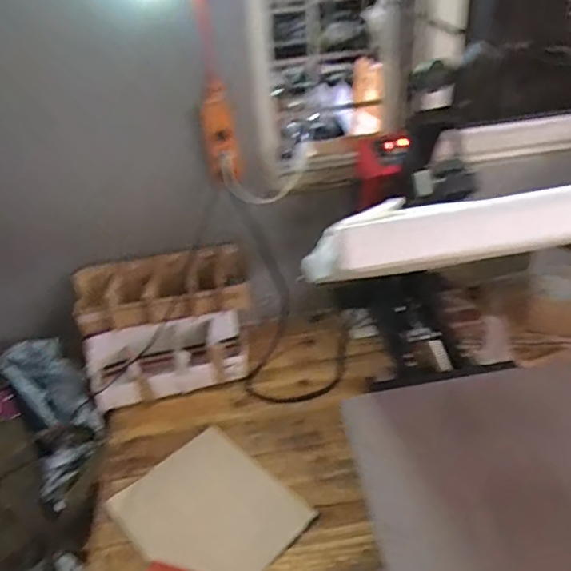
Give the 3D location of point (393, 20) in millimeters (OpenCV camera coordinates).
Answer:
(217, -536, 1088)

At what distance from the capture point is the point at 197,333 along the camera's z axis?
1101mm

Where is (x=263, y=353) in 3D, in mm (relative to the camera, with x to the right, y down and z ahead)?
(-47, 146, 1152)

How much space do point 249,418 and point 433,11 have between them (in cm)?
82.6

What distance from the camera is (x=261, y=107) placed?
1.051m

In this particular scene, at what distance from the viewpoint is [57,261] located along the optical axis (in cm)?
108.9

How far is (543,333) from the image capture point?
112.7cm

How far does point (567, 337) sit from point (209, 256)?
75.5 centimetres

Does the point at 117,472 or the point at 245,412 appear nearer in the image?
the point at 117,472

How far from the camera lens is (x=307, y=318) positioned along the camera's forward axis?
1.240 m

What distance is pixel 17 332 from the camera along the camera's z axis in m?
1.198

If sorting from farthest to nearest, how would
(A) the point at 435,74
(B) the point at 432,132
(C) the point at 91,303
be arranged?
1. (C) the point at 91,303
2. (B) the point at 432,132
3. (A) the point at 435,74

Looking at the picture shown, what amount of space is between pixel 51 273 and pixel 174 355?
1.006 ft

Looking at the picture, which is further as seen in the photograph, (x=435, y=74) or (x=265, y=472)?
(x=265, y=472)

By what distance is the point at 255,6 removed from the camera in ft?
3.069

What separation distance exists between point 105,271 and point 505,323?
846mm

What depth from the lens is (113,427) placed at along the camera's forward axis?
3.387ft

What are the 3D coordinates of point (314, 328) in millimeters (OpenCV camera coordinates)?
(65, 95, 1197)

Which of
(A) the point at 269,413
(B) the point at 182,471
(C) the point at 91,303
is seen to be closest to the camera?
(B) the point at 182,471

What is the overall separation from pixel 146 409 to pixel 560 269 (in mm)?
915

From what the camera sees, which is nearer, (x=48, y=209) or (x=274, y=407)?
(x=48, y=209)

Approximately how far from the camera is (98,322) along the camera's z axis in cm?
111.2

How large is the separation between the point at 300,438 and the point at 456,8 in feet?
2.779
